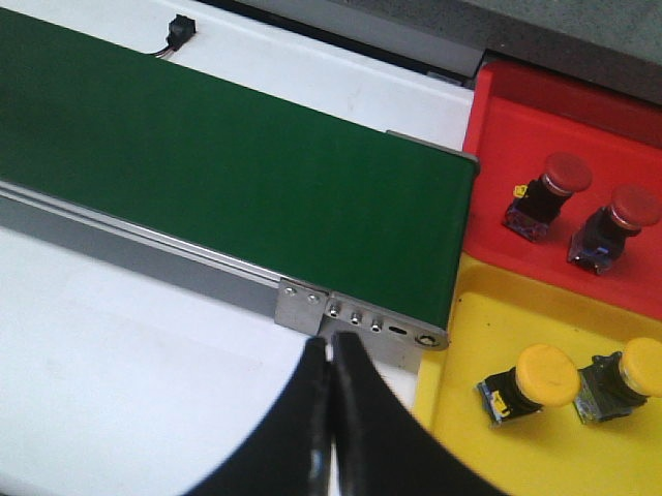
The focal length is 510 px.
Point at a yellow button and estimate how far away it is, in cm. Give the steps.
Position in the image: (545, 374)
Endpoints: (539, 403), (557, 348)
Span in pixels = √((557 - 539)² + (403 - 348)²) = 58 px
Physical span ≈ 3.6 cm
Distance from the camera = focal length × physical span / span in pixels = 510 × 3.6 / 58 = 31.7 cm
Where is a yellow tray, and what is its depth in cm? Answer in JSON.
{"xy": [545, 454], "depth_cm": 34.8}
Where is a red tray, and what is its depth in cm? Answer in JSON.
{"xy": [532, 114], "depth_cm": 53.6}
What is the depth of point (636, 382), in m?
0.310
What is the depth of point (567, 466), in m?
0.346
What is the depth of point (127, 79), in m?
0.397
